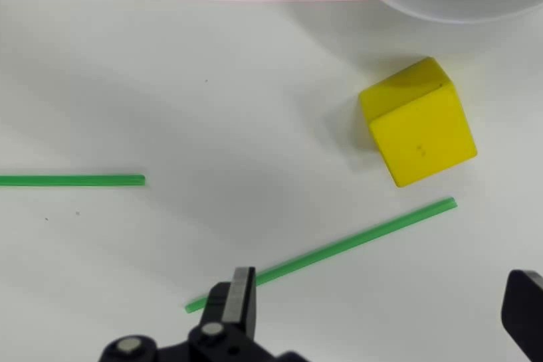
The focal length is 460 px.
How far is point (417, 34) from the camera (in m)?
0.275
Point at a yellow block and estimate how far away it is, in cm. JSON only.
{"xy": [416, 120], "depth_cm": 25.7}
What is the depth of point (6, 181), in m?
0.346
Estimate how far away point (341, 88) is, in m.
0.296
